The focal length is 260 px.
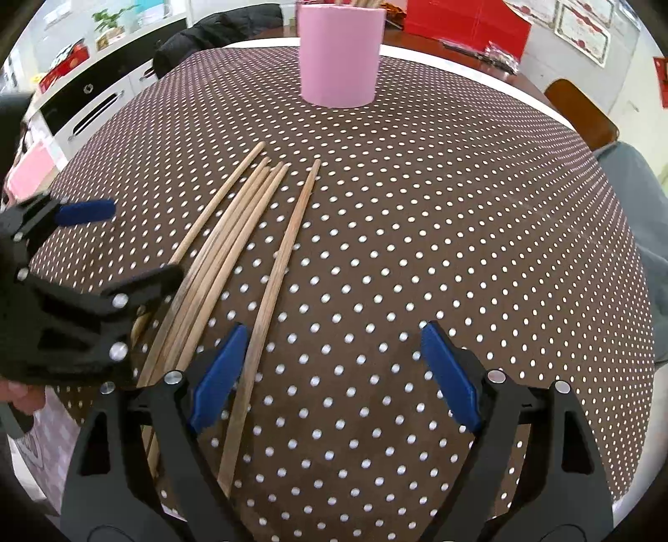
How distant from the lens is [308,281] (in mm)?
135

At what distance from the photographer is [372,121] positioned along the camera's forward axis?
21.6 cm

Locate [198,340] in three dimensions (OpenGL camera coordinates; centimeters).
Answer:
(-7.0, -4.3, -11.4)

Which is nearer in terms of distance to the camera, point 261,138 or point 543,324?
point 543,324

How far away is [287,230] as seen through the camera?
0.149 meters

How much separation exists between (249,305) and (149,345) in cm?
6.7

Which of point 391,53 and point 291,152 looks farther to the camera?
point 391,53

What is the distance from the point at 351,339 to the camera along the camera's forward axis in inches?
4.74

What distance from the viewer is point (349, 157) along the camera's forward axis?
18.7 cm

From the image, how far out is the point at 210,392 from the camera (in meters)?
0.068

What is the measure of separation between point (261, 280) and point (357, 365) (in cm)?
6.7

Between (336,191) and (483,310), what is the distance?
0.118m

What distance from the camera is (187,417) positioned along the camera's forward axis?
0.054 meters

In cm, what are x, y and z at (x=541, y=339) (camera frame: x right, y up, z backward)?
(12.9, -5.1, -11.6)

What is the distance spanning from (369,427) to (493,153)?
0.252 m

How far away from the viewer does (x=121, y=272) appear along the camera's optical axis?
13.2cm

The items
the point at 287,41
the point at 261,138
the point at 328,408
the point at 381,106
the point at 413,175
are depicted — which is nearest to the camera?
the point at 328,408

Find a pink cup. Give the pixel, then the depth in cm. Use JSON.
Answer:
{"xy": [340, 53], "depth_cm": 17.9}
